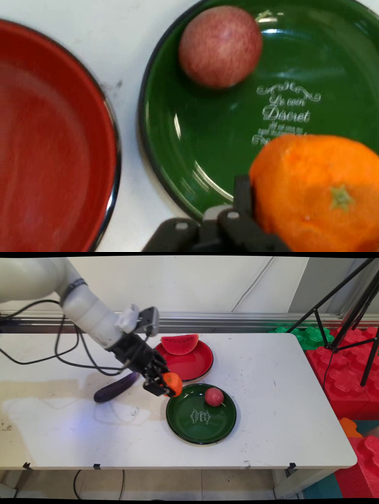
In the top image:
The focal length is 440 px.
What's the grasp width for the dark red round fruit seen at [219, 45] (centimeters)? Around 6.4 cm across.
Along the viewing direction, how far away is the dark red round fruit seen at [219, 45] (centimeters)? Maybe 32.3 cm.
